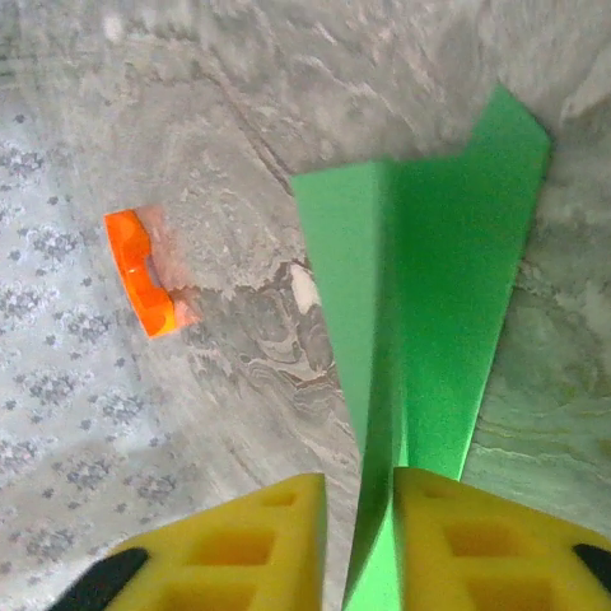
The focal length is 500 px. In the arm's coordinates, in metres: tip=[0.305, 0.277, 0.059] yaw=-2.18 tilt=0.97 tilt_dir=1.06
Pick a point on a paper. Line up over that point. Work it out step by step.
Paper: at (442, 306)
Going straight down, the gripper lands at: (502, 409)
Error right in the picture ≈ -0.017 m
Error up in the picture ≈ 0.021 m
Picture right, in the arm's axes = (cos(yaw), sin(yaw)) = (cos(-2.18), sin(-2.18)) = (-0.572, -0.820)
Picture up, in the arm's axes = (-sin(yaw), cos(yaw)) = (0.820, -0.572)
Move = error right × picture right + error up × picture up = -0.017 × (-0.572, -0.820) + 0.021 × (0.820, -0.572) = (0.027, 0.002) m
Goal = tip + move = (0.305, 0.277) + (0.027, 0.002) = (0.332, 0.279) m
Distance to move = √(0.027² + 0.002²) = 0.027 m
Lined up before moving (within 0.02 m)? 0.027 ≥ 0.02, so no
